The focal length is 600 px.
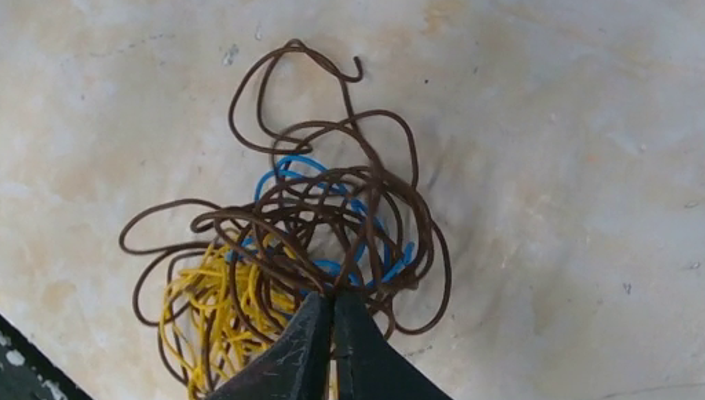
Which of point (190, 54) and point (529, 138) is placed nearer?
point (529, 138)

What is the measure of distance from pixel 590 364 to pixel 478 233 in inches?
2.04

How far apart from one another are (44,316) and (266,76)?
0.161 meters

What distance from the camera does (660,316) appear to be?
169 millimetres

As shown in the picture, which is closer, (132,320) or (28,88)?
(132,320)

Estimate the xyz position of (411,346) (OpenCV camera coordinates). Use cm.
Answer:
(2.0, 5.0, 20.1)

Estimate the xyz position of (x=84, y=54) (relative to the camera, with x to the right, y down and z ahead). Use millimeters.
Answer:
(-122, -66, 273)

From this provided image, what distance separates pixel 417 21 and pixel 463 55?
0.068 feet

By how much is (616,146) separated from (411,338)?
0.089m

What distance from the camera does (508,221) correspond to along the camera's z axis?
18.9cm

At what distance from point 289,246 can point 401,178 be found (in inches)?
1.74

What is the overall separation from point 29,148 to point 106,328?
0.098 metres

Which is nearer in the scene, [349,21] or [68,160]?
[349,21]

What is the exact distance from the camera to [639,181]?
173 mm

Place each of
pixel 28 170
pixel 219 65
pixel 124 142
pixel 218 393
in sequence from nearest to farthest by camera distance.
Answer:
pixel 218 393, pixel 219 65, pixel 124 142, pixel 28 170

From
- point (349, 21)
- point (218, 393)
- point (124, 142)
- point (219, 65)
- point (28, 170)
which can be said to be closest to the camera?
point (218, 393)

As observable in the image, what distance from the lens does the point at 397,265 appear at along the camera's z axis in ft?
0.648

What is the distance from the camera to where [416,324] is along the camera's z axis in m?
0.200

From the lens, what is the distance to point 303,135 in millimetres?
222

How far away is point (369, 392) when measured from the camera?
83 millimetres

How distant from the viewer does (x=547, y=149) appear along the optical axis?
18.5cm

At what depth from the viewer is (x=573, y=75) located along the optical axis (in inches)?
7.17

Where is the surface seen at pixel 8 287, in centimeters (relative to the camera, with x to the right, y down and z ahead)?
(-17.0, 4.3, 29.2)
